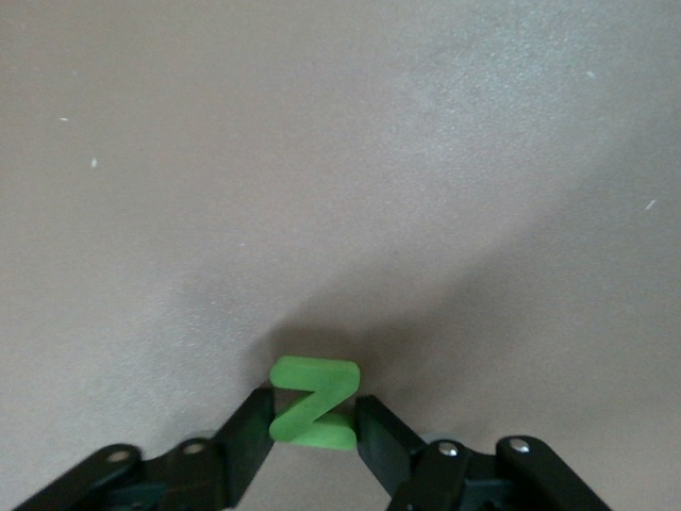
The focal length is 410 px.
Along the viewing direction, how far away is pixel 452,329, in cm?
14.1 centimetres

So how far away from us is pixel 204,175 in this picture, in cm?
14.9 centimetres

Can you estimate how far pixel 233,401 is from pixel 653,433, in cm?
14.6 centimetres

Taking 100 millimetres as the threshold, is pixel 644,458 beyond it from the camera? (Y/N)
Y

